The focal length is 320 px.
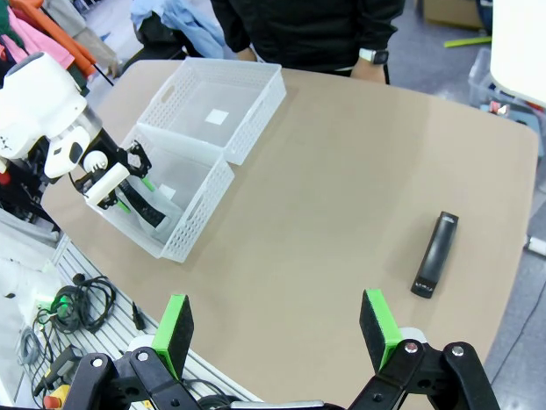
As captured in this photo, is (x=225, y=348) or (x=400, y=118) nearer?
(x=225, y=348)

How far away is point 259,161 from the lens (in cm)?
60.0

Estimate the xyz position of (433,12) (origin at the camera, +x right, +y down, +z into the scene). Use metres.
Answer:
(1.107, -1.333, 1.725)

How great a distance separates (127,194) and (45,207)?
0.56 meters

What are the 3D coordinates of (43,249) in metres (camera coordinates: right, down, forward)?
(-1.545, 0.296, 1.742)

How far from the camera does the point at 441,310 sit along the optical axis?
38.5cm

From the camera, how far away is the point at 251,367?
1.448 feet

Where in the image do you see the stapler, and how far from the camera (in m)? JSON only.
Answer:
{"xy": [435, 252], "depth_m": 0.376}

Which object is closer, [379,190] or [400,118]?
[379,190]

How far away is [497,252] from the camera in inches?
15.14

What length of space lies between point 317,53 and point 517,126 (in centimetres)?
46.8

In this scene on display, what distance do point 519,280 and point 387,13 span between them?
1.25 meters

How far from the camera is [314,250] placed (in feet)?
1.60

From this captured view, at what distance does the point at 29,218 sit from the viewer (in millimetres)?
2300

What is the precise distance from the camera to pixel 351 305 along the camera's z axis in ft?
1.43

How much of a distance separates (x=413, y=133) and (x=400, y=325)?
1.051 ft

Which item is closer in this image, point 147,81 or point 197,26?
point 147,81

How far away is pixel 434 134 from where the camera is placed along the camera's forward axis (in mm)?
496
